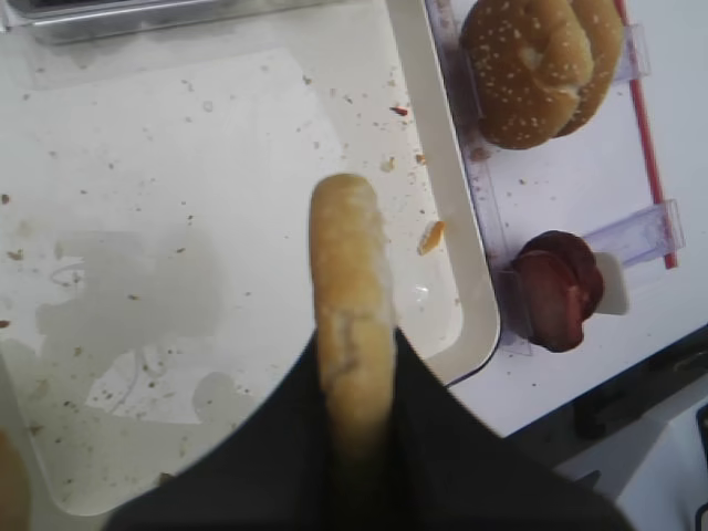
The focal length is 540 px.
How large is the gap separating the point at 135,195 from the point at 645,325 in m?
0.363

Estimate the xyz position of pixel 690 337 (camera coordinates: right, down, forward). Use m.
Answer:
(0.263, 0.077, 0.428)

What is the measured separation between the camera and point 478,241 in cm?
31.6

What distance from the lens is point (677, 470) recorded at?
0.406 metres

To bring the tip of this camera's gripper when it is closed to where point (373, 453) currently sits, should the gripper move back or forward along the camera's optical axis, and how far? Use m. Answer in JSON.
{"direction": "back", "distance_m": 0.034}

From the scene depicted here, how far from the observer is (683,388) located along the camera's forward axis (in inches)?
16.51

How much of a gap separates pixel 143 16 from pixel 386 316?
229mm

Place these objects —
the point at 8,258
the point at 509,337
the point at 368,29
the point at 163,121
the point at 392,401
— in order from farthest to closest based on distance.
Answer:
the point at 509,337 > the point at 368,29 > the point at 163,121 > the point at 8,258 > the point at 392,401

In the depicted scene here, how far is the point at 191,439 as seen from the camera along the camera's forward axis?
271mm

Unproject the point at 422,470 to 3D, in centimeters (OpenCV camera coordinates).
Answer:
(0.8, 2.7, 6.4)

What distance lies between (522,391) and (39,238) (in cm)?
29.7

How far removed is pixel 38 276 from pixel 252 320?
10.0 cm

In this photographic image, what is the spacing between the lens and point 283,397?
0.282ft

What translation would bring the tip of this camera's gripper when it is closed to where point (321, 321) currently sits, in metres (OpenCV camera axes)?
(-0.007, -0.015, -0.033)

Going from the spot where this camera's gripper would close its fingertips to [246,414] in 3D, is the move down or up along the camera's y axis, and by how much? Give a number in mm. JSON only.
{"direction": "down", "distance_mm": 63}

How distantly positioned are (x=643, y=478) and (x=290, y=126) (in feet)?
1.166

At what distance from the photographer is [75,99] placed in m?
0.252

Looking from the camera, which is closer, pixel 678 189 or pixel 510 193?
pixel 510 193

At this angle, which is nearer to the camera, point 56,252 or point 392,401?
point 392,401

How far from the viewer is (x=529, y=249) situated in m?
0.320

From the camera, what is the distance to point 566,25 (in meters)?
0.258

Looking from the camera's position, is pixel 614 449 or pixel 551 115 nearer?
pixel 551 115

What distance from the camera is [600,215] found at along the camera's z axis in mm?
386

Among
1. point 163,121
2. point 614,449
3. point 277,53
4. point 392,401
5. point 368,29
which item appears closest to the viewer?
point 392,401

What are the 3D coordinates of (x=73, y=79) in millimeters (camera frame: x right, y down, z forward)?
(-129, -74, 251)

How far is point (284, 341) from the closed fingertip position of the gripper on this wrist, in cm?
17.6

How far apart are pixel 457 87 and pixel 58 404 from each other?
0.260 metres
